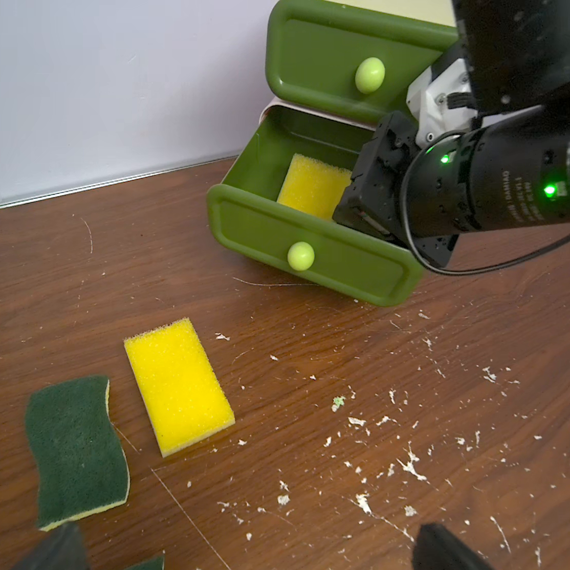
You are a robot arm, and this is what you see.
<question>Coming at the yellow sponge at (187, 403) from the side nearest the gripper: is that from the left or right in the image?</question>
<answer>right</answer>
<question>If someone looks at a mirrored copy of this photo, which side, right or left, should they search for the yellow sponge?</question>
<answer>right</answer>
